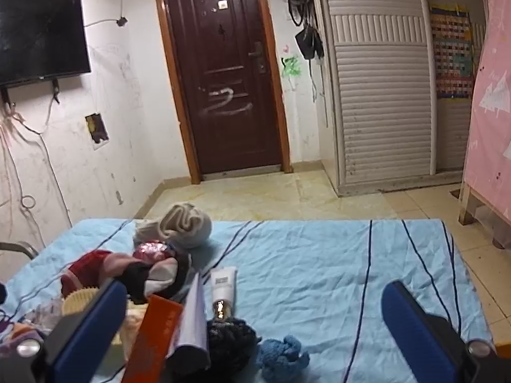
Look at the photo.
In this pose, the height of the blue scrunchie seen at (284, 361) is 1.0 in.
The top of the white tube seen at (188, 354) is 2.8 in above the table.
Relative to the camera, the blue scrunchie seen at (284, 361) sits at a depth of 7.4 in.
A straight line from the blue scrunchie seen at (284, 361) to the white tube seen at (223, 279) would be 5.2 in long.
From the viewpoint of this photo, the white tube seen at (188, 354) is 6.2 in away.
